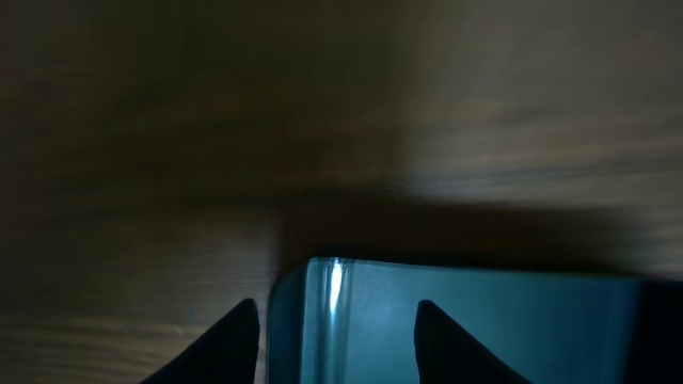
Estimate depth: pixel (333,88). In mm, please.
165
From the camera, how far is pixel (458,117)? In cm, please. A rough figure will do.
17
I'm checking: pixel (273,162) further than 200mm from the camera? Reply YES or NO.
NO
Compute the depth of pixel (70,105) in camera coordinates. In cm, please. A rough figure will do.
17
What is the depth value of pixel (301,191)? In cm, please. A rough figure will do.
17
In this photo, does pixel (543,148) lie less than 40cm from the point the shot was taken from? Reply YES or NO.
YES
